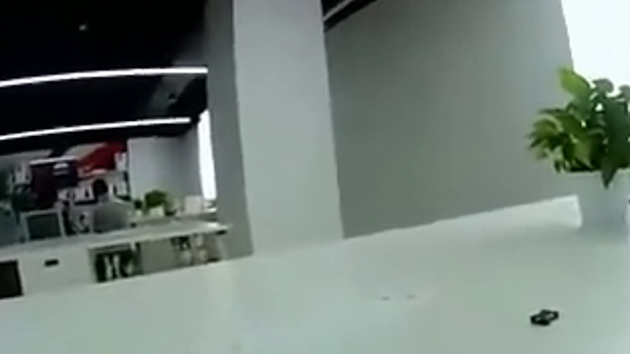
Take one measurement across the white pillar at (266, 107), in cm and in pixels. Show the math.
True span: about 80.4 cm
Opposite edges: (211, 112), (327, 102)
Apparent span = sqrt((327 - 211)^2 + (112 - 102)^2) = 116 px
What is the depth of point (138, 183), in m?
4.74
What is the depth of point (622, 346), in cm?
28.8
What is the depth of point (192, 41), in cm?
401.0
